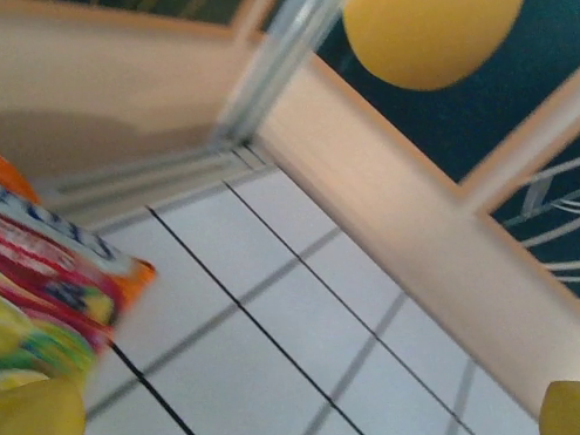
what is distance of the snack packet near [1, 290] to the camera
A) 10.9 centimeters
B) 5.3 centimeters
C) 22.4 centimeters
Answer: C
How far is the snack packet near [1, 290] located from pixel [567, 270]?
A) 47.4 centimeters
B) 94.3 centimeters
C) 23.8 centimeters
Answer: A
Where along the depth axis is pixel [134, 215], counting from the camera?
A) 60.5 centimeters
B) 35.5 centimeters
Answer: B
